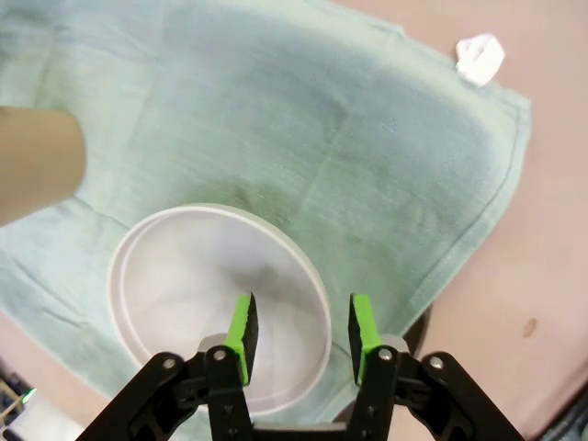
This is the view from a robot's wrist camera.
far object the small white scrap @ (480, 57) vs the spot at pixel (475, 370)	The spot at pixel (475, 370).
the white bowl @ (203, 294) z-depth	16.9 cm.
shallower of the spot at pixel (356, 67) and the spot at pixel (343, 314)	The spot at pixel (356, 67).
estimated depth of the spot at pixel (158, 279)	16.7 cm.
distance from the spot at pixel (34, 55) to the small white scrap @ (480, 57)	31.1 cm.
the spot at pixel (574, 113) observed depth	14.6 cm.
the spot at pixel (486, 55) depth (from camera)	14.2 cm.
